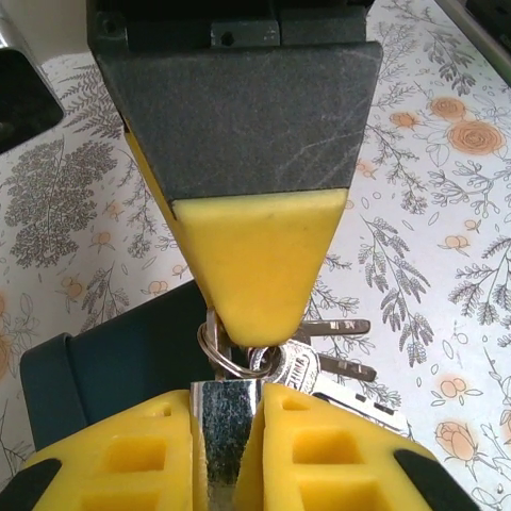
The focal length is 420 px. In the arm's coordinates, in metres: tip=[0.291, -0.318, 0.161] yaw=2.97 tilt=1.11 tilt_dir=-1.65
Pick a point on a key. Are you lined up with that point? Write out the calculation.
Key: at (298, 372)
Where the gripper would land if lowered vertically: (226, 407)
Gap right in the image ≈ 0.017 m
Gap up in the image ≈ 0.012 m
Image right, in the arm's axes = (cos(yaw), sin(yaw)) = (cos(2.97), sin(2.97)) = (-0.985, 0.171)
Image up, in the arm's axes = (-sin(yaw), cos(yaw)) = (-0.171, -0.985)
Move = gap right × image right + gap up × image up = 0.017 × (-0.985, 0.171) + 0.012 × (-0.171, -0.985) = (-0.019, -0.009) m
New position = tip + move = (0.291, -0.318) + (-0.019, -0.009) = (0.272, -0.327) m
Distance to move = √((-0.019)² + (-0.009)²) = 0.021 m
Lined up (within 0.02 m)? 0.021 ≥ 0.02, so no
